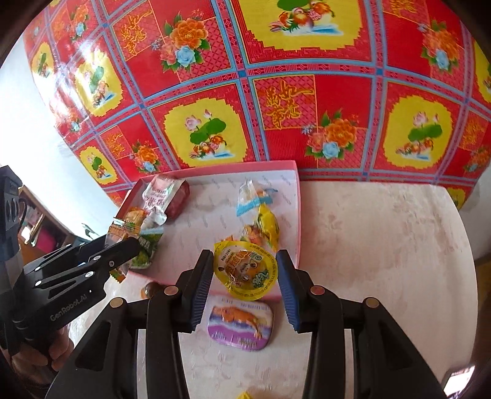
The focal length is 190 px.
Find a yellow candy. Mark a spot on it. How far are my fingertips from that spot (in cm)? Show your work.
Where the fingertips would meet: at (247, 257), depth ≈ 12.9 cm
Yellow candy: at (266, 219), depth ≈ 19.2 cm
Ahead = object depth - fingertip depth = 19.2 - 12.9 = 6.3 cm
Right of the fingertips ≈ 2.0 cm
Down from the fingertips ≈ -2.2 cm
Straight-line distance = √(ahead² + right² + down²) = √(6.3² + 2.0² + (-2.2)²) = 7.0 cm
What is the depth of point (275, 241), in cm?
18.6
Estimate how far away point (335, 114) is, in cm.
17.6
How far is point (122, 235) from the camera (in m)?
0.148
